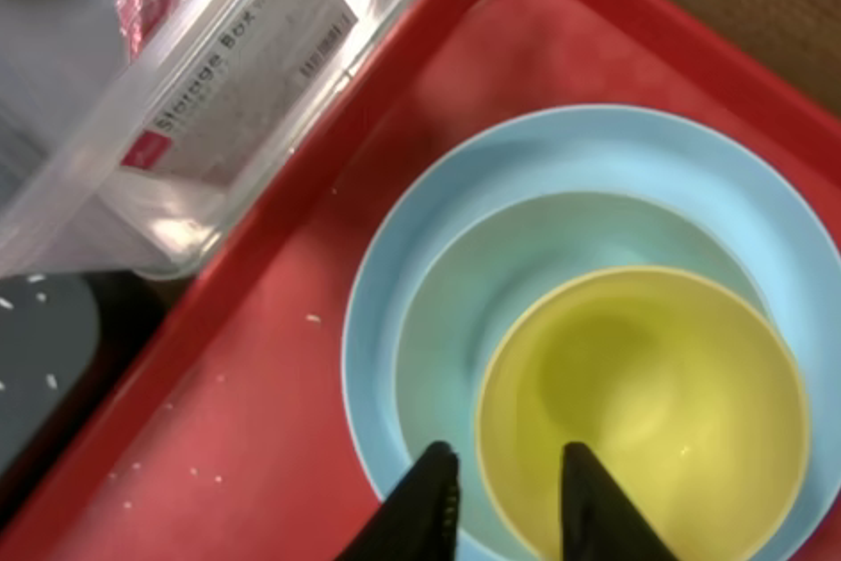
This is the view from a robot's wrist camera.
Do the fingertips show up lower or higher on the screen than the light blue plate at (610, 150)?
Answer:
lower
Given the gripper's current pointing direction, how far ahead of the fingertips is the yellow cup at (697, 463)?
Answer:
0.042m
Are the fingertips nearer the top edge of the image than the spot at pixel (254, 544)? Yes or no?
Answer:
yes
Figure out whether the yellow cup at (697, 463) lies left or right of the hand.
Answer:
right
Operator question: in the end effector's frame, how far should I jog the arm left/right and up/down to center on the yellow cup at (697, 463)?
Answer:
0.049m right, then 0.040m down
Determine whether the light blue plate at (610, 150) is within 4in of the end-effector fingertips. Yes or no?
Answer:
no
